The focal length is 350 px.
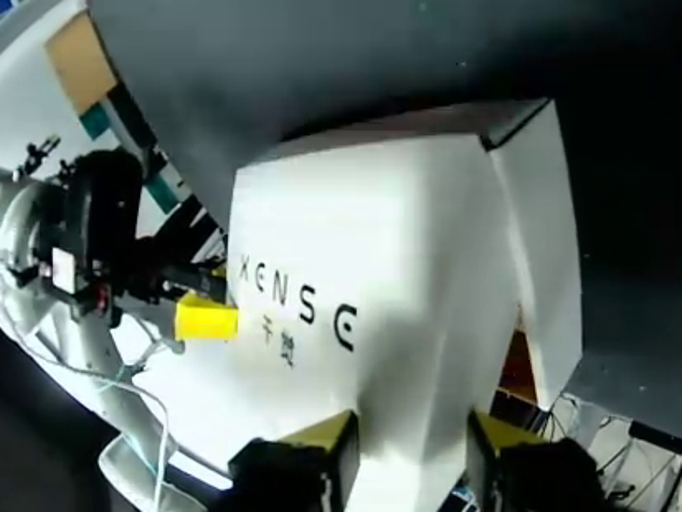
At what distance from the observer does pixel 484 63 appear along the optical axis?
0.310ft

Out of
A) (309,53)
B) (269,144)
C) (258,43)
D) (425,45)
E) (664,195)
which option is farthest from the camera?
(269,144)

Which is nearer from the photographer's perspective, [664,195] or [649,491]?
[664,195]

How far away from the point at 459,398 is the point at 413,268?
0.151 ft

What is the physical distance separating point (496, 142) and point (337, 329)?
0.273 ft

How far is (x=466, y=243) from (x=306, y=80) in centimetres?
13.4

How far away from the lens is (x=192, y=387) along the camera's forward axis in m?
2.823

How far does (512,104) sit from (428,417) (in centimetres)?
10.1

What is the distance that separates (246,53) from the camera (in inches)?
7.52

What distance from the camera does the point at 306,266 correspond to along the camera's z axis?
14.4cm

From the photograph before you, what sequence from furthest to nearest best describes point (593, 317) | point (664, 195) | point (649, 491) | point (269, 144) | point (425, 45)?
point (649, 491) > point (269, 144) > point (593, 317) > point (425, 45) > point (664, 195)

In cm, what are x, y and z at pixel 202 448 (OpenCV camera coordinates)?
(-142.4, 177.6, 278.0)

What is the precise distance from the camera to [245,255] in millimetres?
206

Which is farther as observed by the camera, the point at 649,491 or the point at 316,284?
the point at 649,491

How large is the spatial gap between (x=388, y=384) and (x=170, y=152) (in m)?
0.677

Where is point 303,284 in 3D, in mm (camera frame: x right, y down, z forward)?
(-16, 12, 146)

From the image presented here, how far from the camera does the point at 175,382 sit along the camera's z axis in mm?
2735

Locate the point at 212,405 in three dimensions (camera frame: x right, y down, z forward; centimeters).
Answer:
(-127.5, 136.0, 291.0)

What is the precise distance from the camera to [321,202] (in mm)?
134

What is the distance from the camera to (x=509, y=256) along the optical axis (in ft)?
0.323

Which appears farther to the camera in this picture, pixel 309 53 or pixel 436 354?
pixel 309 53

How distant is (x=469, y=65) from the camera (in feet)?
0.325

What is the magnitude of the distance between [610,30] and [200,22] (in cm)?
25.8
